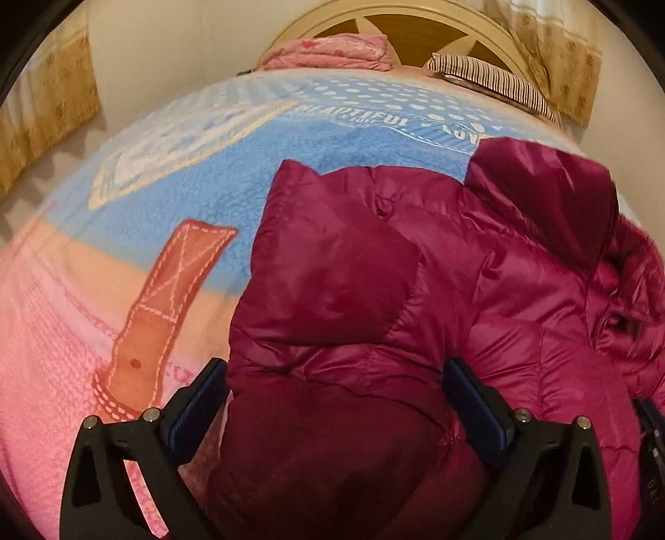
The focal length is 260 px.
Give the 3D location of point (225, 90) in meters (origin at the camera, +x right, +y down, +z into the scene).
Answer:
(-0.289, -0.523, 0.492)

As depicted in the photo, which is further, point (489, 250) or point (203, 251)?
point (203, 251)

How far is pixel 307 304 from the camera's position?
0.267 ft

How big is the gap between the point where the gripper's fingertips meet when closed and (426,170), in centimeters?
12.0

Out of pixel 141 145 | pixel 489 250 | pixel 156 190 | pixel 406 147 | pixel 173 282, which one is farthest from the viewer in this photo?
pixel 141 145

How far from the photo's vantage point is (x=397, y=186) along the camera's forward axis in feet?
0.407

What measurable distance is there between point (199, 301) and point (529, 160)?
202 millimetres

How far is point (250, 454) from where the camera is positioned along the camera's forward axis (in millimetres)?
70

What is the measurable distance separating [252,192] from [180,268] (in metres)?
0.074

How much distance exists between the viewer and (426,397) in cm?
8.3

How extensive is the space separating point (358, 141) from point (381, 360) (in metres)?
0.213

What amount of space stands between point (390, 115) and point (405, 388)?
34.8 centimetres

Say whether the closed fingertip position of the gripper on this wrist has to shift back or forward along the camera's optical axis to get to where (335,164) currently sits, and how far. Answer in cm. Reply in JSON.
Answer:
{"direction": "forward", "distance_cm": 5.8}

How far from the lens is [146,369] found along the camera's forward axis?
9.4 cm

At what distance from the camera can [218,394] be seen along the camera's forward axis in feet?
0.278

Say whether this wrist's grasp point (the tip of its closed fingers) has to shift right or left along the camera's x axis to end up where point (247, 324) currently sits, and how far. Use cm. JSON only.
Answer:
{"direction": "left", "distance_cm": 3.0}

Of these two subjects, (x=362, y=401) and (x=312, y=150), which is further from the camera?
(x=312, y=150)

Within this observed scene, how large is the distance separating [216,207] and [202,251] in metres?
0.041

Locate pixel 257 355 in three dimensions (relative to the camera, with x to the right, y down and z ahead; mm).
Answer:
(-28, 25, 88)

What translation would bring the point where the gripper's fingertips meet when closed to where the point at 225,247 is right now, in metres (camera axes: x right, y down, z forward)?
(-0.063, -0.057, 0.008)

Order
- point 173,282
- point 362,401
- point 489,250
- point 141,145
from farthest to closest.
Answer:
point 141,145
point 173,282
point 489,250
point 362,401

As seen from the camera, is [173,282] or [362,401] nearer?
[362,401]

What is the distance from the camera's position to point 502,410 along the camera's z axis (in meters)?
0.060

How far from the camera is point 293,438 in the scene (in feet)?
0.238

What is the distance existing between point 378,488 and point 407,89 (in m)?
0.677

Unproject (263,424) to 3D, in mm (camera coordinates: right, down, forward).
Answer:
(-24, 47, 76)

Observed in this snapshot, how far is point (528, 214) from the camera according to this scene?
0.384ft
